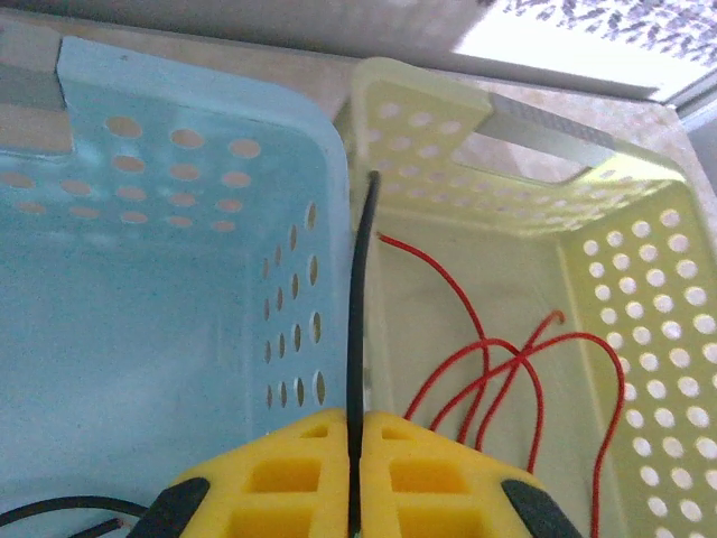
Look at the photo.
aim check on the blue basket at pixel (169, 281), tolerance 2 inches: no
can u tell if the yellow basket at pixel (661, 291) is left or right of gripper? right
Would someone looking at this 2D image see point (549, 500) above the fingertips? no
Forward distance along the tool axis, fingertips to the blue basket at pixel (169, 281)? 3.4 inches
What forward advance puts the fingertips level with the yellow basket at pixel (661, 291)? 5.6 inches
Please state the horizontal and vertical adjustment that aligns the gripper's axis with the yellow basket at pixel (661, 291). right: 6.6 inches, then down: 1.7 inches
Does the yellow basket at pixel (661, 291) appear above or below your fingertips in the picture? above
